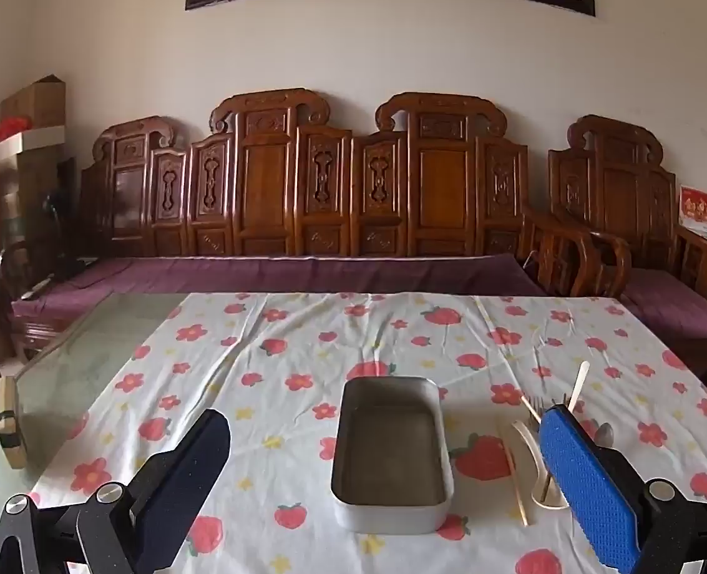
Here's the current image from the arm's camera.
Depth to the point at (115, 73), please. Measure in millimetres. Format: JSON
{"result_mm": 1419}
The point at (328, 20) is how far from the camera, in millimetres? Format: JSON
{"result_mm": 1302}
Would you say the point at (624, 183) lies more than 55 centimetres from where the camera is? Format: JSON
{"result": true}
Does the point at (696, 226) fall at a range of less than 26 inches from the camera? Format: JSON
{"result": false}
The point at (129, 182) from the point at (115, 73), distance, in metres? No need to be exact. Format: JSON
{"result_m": 0.59}
